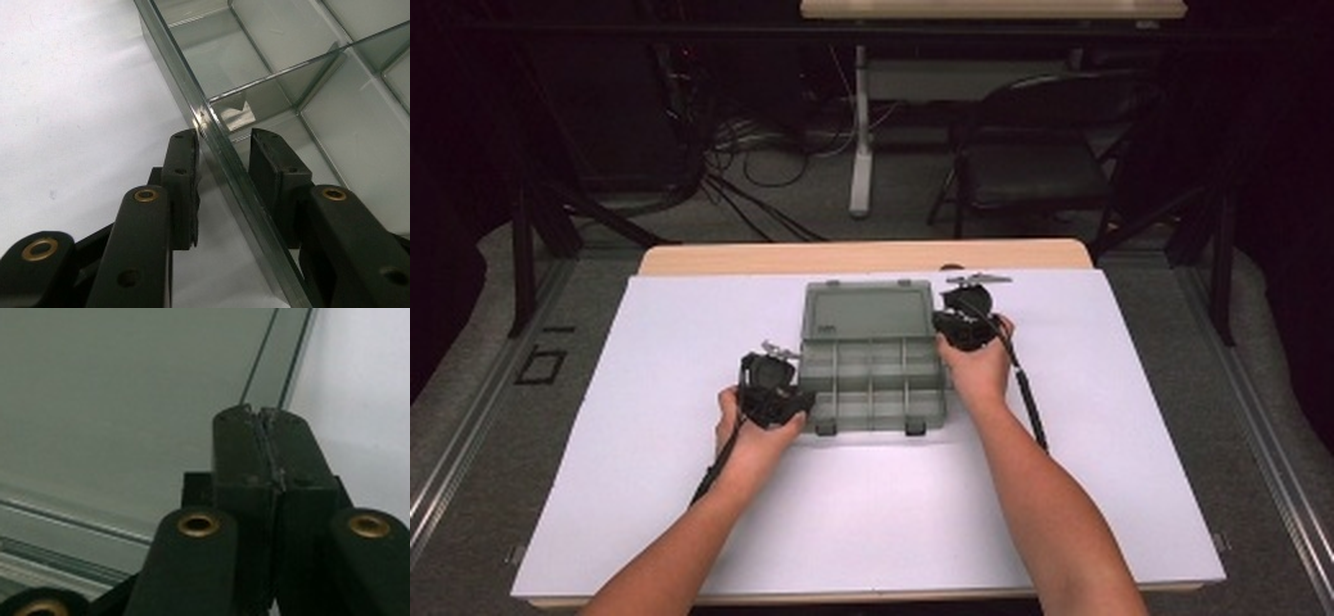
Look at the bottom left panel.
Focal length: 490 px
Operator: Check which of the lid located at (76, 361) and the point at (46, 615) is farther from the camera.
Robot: lid located at (76, 361)
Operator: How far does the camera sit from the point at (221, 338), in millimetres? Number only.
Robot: 168
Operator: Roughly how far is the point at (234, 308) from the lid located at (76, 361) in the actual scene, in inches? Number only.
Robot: 2.3
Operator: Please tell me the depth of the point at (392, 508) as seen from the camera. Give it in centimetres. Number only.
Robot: 13.4
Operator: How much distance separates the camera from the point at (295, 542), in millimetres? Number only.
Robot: 76
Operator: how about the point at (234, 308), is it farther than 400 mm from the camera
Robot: No
